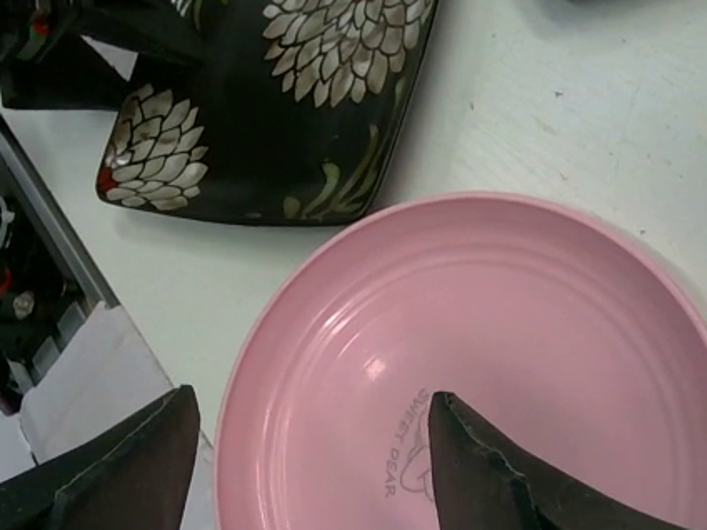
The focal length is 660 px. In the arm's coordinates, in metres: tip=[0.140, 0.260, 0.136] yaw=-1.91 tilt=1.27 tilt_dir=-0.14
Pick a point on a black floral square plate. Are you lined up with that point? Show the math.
Black floral square plate: pixel (269, 134)
Spot straight below the gripper: (485, 463)
Gap right in the image ≈ -0.098 m
Gap up in the image ≈ 0.169 m
Image right, in the arm's axes = (cos(yaw), sin(yaw)) = (cos(-1.91), sin(-1.91)) = (-0.333, -0.943)
Image up, in the arm's axes = (-sin(yaw), cos(yaw)) = (0.943, -0.333)
Move = gap right × image right + gap up × image up = -0.098 × (-0.333, -0.943) + 0.169 × (0.943, -0.333) = (0.192, 0.036) m
Target = tip + move = (0.140, 0.260) + (0.192, 0.036) = (0.332, 0.296) m
Length of the move = √(0.192² + 0.036²) = 0.195 m
Lined up (within 0.02 m)? 0.195 ≥ 0.02, so no
